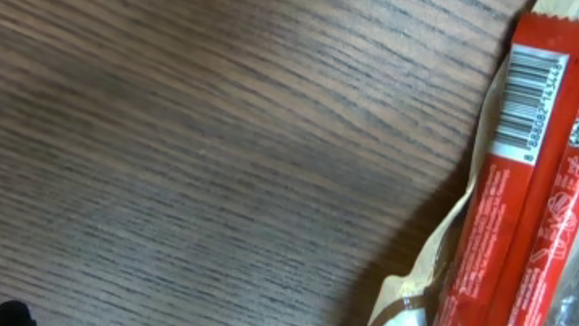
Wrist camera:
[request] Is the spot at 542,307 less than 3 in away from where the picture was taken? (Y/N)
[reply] N
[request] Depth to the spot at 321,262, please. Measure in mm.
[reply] roughly 176 mm
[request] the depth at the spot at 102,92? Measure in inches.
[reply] roughly 6.2 in
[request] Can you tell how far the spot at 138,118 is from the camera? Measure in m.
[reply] roughly 0.161 m
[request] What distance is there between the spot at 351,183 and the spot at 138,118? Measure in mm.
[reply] roughly 69 mm
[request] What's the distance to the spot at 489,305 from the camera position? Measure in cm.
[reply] roughly 15.3 cm
